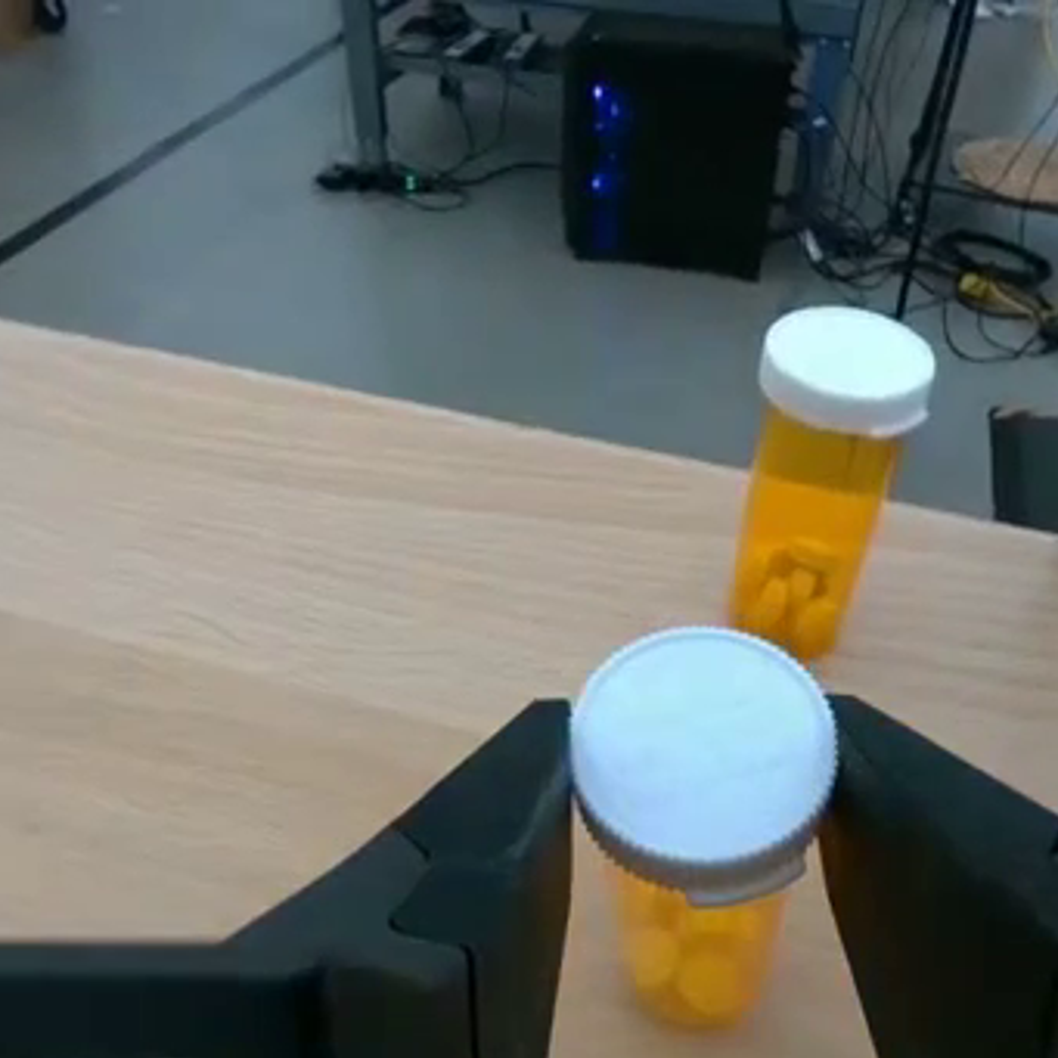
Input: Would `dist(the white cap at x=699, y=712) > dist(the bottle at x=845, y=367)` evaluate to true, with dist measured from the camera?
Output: no
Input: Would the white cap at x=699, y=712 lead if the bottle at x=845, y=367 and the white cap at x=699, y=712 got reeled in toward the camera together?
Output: yes
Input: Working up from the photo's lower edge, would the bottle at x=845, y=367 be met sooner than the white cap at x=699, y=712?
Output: no
